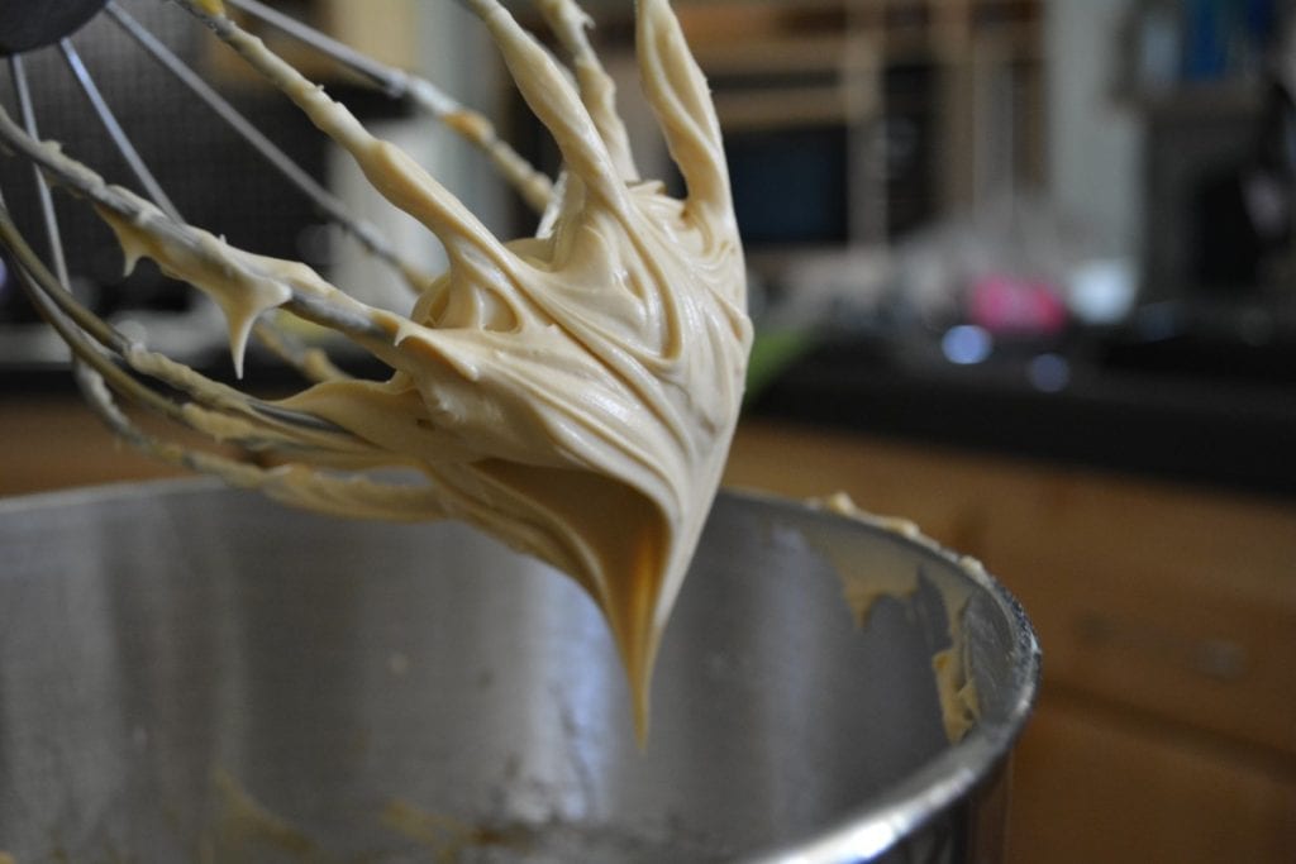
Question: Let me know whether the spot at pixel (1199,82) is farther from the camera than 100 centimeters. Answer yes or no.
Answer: Yes.

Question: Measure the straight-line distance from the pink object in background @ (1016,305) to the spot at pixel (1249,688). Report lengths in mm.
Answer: Around 576 millimeters.

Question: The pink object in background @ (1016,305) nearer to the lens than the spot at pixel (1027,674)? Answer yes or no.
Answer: No.

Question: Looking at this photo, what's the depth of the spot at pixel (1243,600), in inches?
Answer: Around 48.6 inches.

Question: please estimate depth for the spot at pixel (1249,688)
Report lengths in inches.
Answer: Around 49.0 inches.

